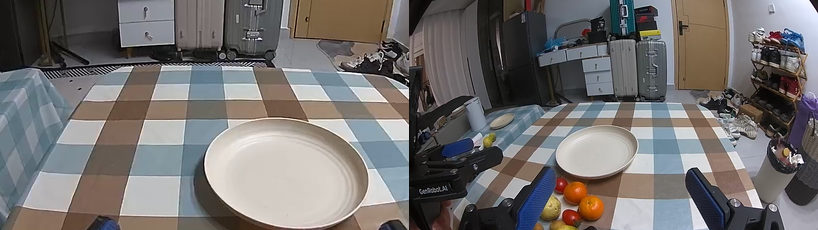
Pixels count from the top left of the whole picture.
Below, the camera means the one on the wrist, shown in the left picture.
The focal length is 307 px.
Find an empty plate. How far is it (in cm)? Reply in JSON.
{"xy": [286, 173], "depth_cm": 42.0}
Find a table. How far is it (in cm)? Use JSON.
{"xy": [136, 168], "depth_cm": 41.2}
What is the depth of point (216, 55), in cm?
206.6
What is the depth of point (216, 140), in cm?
42.9
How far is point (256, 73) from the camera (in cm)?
70.0
